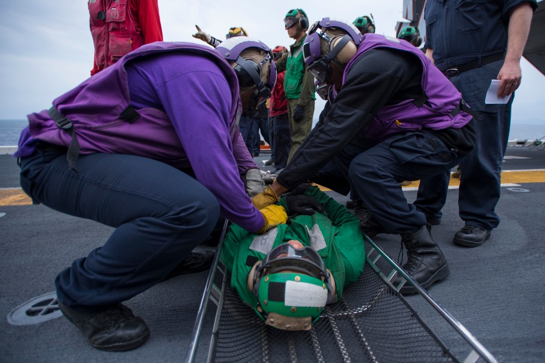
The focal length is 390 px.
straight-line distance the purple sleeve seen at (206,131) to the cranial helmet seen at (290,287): 0.50 m.
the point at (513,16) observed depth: 1.72 m.
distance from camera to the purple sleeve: 1.12 m.
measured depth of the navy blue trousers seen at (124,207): 1.12 m.
